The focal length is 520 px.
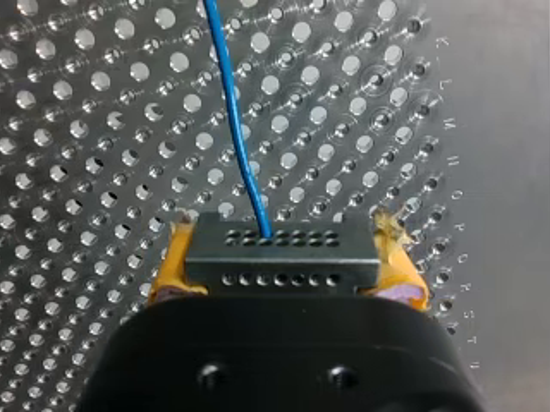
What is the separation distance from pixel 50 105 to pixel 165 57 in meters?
0.064

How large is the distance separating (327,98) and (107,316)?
0.614 feet

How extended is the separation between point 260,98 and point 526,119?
149 millimetres

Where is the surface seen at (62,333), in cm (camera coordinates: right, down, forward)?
(-13.4, 8.1, 32.9)

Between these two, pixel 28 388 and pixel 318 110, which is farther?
pixel 28 388

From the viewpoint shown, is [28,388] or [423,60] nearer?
[423,60]

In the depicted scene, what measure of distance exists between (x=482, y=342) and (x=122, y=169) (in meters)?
0.259

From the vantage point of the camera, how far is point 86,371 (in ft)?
1.119

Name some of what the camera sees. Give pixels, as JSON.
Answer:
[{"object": "dark grey connector", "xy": [279, 265]}, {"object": "blue cable", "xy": [236, 129]}]

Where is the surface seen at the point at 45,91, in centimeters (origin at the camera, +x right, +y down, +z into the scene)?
(-11.5, -5.7, 26.3)

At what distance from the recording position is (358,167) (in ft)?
0.978

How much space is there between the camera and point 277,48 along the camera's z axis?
261 mm

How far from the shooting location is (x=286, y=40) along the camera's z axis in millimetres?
259

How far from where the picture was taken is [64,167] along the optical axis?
0.920ft

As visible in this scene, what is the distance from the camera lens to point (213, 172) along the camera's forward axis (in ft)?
0.955

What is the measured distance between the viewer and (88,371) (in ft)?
1.119

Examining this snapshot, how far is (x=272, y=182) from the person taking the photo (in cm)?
29.7
